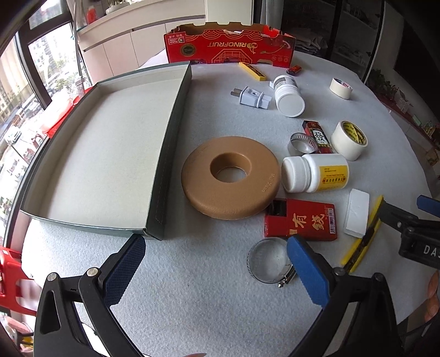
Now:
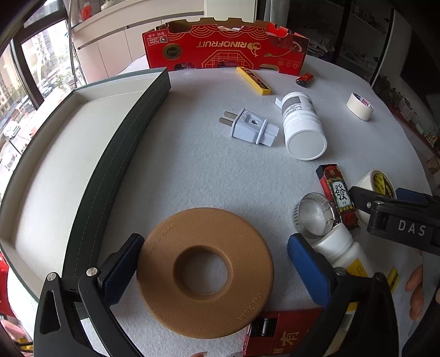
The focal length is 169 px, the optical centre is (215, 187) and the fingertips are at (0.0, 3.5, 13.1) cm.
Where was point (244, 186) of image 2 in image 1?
[250, 129]
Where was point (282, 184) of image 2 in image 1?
[276, 128]
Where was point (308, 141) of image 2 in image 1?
[291, 102]
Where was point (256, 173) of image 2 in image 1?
[258, 123]
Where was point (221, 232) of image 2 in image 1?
[240, 144]
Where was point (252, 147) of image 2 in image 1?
[254, 109]
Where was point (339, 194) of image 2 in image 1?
[318, 137]
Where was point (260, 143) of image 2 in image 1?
[259, 106]
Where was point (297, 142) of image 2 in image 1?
[283, 103]
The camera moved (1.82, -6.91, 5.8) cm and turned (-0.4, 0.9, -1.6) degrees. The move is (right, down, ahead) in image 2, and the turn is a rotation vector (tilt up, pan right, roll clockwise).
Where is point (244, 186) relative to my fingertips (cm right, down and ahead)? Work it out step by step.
Match in image 1: (250, 129)
Lens distortion: too large to triangulate
Depth by eye: about 13.3 cm
Right of the camera = (x - centre x) * depth / focal length = (244 - 215) * 13.3 / 169 = 2.3 cm
Down from the camera = (y - centre y) * depth / focal length = (186 - 187) * 13.3 / 169 = -0.1 cm
From the fingertips = (right, down, depth) - fingertips = (2.3, -0.1, 13.3) - (0.0, 3.5, 13.1) = (2.3, -3.6, 0.2) cm
Between the fingers? no
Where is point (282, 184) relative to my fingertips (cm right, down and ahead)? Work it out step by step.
Match in image 1: (276, 128)
Lens distortion: too large to triangulate
Depth by eye: about 13.4 cm
Right of the camera: about 5.6 cm
Down from the camera: about -0.3 cm
From the fingertips = (right, down, depth) - fingertips = (5.6, -0.3, 13.4) - (0.0, 3.5, 13.1) = (5.6, -3.8, 0.3) cm
Between the fingers? no
